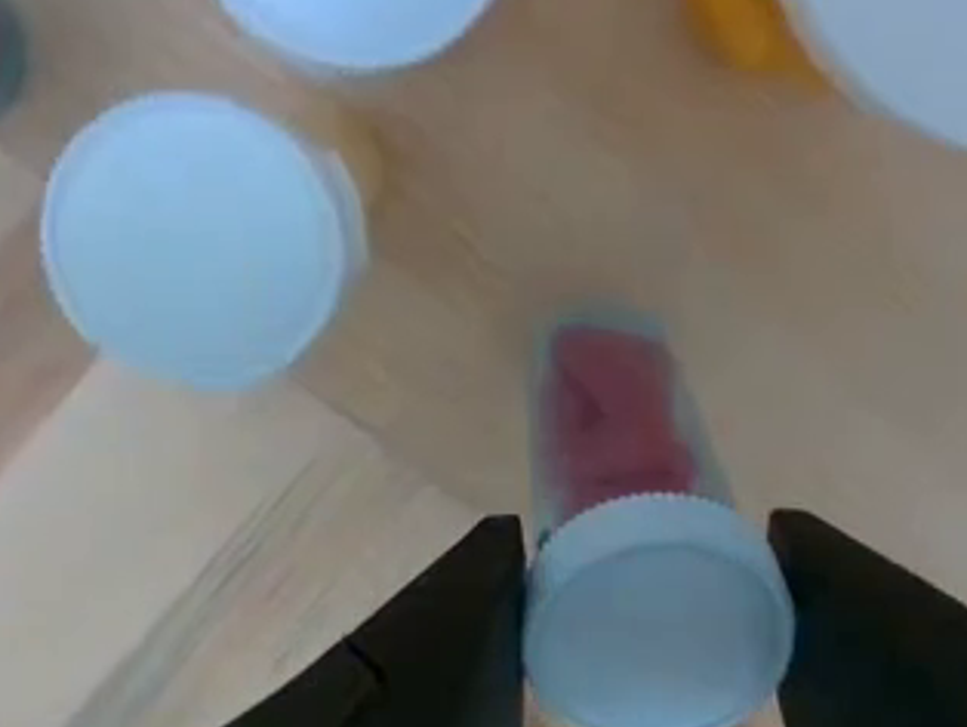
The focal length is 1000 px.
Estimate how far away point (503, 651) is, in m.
0.09
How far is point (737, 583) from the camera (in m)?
0.09
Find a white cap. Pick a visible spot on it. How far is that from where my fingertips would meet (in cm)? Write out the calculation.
Where the fingertips would meet: at (641, 563), depth ≈ 11.0 cm
White cap: at (657, 620), depth ≈ 9.0 cm
Ahead = object depth - fingertip depth = 9.0 - 11.0 = -2.0 cm
Right of the fingertips ≈ 0.0 cm
Down from the fingertips ≈ 0.2 cm
Total distance = √(ahead² + right² + down²) = √((-2.0)² + 0.0² + 0.2²) = 2.0 cm
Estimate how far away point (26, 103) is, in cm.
14.0
